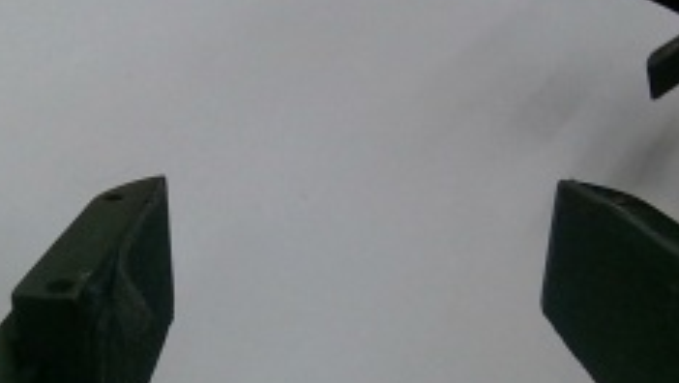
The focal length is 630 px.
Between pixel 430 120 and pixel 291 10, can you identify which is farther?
pixel 291 10

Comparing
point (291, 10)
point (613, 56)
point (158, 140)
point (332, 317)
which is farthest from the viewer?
point (613, 56)

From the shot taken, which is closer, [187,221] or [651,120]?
[187,221]

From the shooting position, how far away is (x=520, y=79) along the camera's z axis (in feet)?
1.401

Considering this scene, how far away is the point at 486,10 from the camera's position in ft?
1.572

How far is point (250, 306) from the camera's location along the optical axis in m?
0.262

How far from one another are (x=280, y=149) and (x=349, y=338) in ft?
0.367

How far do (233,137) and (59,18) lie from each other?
0.133 m

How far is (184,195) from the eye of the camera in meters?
0.293

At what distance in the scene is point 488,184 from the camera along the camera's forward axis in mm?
351

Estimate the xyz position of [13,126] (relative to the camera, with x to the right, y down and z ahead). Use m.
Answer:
(-0.158, -0.032, 0.296)

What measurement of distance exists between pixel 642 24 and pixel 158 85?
38.6 cm

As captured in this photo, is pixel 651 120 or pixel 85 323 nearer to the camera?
pixel 85 323

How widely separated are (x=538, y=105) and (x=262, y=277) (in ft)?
0.752

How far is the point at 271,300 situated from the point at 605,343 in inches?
7.39

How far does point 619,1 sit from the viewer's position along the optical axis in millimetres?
535

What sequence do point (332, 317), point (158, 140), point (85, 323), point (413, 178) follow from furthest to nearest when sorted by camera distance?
point (413, 178), point (158, 140), point (332, 317), point (85, 323)

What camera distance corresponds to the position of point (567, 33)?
18.93 inches

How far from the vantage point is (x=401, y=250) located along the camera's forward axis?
0.304m

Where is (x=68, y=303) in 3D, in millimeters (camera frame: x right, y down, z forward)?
(-30, 12, 67)

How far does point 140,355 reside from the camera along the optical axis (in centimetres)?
8.5

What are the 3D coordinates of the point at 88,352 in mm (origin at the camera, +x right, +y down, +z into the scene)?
(-29, 18, 69)

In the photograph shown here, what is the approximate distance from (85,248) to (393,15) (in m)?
0.394
